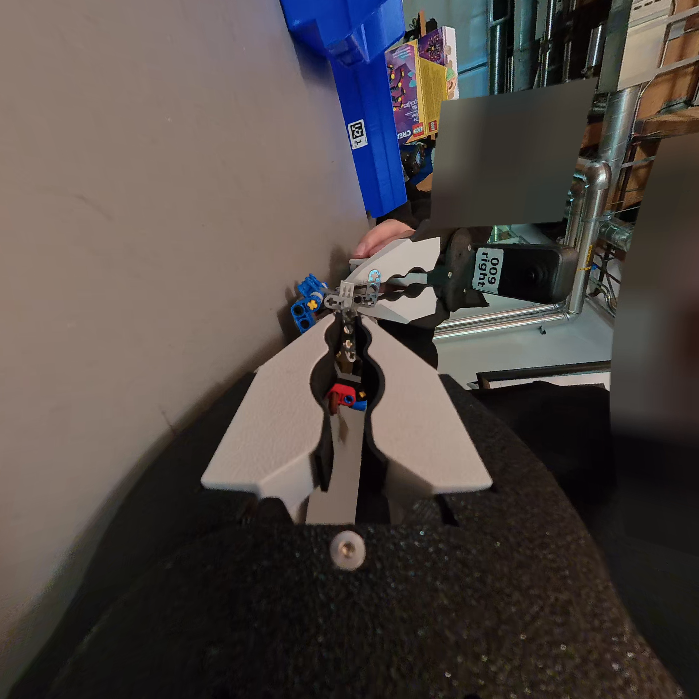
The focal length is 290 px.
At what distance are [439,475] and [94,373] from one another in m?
0.083

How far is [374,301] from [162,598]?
0.161 metres

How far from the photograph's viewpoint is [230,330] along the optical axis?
0.118m

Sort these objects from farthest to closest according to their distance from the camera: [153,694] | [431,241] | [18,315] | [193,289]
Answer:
[431,241], [193,289], [18,315], [153,694]

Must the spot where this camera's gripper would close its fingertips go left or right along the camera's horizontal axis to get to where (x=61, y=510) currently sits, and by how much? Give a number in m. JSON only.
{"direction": "left", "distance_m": 0.058}

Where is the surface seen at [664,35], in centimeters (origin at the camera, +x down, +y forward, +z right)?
(-250.2, 233.6, 251.0)

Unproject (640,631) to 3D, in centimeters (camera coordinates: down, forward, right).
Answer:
(16.9, 17.6, 17.4)

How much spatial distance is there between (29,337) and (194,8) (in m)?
0.159

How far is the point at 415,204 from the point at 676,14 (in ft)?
10.972

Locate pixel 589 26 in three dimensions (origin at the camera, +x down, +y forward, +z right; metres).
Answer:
(-3.716, 3.369, 2.754)

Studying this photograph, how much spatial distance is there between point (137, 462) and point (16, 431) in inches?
1.02

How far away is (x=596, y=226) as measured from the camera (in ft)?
9.505

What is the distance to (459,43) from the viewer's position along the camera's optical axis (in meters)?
4.815

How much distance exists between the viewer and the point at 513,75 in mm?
4562

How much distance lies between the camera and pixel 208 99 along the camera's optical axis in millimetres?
127

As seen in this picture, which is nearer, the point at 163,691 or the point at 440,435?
the point at 163,691

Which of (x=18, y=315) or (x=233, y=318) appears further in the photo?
(x=233, y=318)

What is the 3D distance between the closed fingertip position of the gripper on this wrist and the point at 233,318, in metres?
0.057

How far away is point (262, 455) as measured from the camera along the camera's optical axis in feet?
0.231

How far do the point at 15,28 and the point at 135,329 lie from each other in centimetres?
6.8

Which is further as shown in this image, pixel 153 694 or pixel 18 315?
pixel 18 315

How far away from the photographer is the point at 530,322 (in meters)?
3.604

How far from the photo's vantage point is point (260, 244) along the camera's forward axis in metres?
0.151

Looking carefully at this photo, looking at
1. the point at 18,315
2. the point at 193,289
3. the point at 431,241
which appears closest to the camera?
the point at 18,315

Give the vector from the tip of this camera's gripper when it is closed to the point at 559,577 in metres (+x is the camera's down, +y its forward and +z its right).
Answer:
(0.053, -0.103, 0.036)

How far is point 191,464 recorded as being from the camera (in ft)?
0.223

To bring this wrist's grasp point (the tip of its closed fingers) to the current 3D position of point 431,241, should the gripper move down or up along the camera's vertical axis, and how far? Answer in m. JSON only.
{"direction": "up", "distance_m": 0.070}
